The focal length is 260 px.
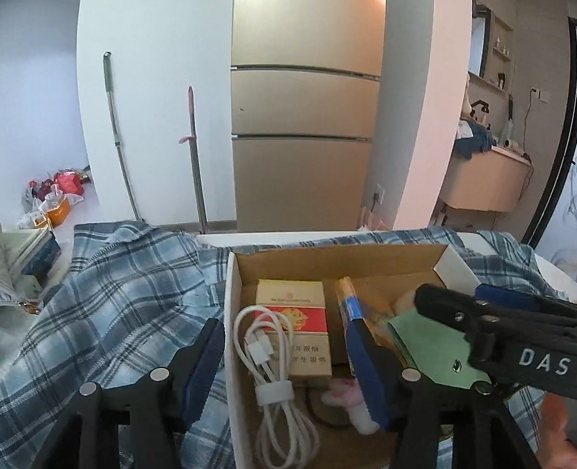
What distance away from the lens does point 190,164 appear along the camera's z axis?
136.6 cm

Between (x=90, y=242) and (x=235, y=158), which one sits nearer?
(x=90, y=242)

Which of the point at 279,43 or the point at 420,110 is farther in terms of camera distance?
the point at 420,110

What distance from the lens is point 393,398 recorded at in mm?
60

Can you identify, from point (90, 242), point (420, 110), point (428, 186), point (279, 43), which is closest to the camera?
point (90, 242)

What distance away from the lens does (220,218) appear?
5.233 ft

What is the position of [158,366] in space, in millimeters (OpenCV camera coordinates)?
(-94, 93, 153)

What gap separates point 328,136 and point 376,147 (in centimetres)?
61.8

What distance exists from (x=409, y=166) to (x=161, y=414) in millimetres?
1255

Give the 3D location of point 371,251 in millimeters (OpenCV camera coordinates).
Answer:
(81, 16, 246)

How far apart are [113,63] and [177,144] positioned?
0.65 metres

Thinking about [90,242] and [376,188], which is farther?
[376,188]

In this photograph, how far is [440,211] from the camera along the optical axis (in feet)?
5.59

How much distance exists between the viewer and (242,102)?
78.2cm

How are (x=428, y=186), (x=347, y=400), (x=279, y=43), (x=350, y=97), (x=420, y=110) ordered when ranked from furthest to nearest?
(x=428, y=186)
(x=420, y=110)
(x=350, y=97)
(x=279, y=43)
(x=347, y=400)

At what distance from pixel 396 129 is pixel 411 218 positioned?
469 mm

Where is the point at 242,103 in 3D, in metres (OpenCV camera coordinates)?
(-0.152, -0.439, 0.785)

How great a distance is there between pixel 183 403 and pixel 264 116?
2.912 feet

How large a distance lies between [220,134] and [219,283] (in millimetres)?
1247

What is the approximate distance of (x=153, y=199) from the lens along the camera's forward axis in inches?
56.75

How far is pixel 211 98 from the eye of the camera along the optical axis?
1176 millimetres

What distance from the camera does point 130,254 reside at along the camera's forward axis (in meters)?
0.24

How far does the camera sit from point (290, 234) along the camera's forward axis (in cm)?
33.8
